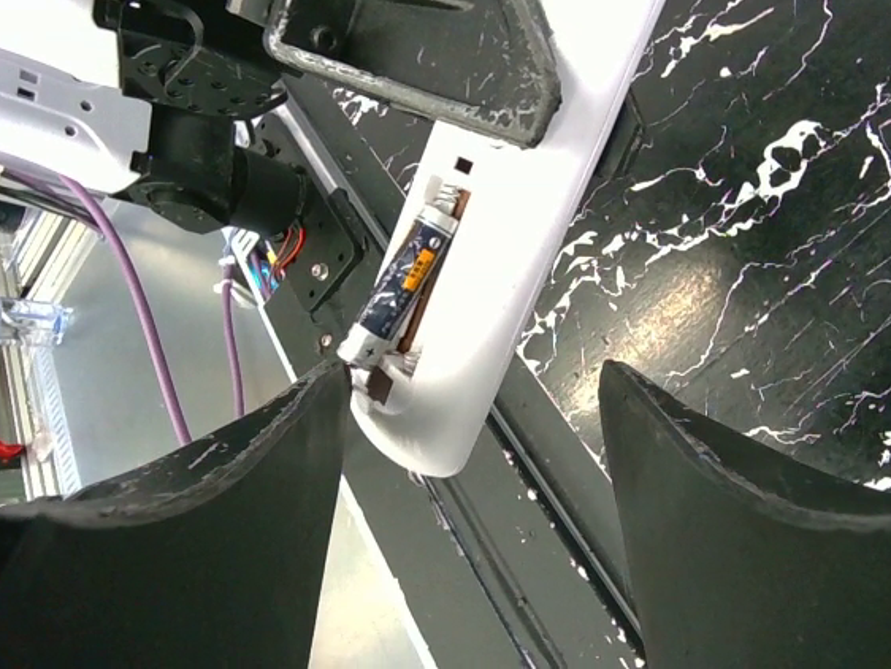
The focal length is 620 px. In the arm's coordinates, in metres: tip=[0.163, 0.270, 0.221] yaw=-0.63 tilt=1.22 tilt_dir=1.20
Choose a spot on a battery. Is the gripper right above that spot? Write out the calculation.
Battery: pixel (370, 340)
Going straight down, the gripper lands at: (476, 376)
Offset right in the image ≈ -0.020 m
Offset up in the image ≈ 0.009 m
Image right, in the arm's axes = (cos(yaw), sin(yaw)) = (cos(-0.63), sin(-0.63)) = (0.808, -0.589)
Image up, in the arm's axes = (-sin(yaw), cos(yaw)) = (0.589, 0.808)
Move = offset right × image right + offset up × image up = -0.020 × (0.808, -0.589) + 0.009 × (0.589, 0.808) = (-0.011, 0.019) m
New position = tip + move = (0.163, 0.270) + (-0.011, 0.019) = (0.152, 0.289) m
Distance to move = √((-0.011)² + 0.019²) = 0.022 m
Lined up (within 0.02 m)? 0.022 ≥ 0.02, so no
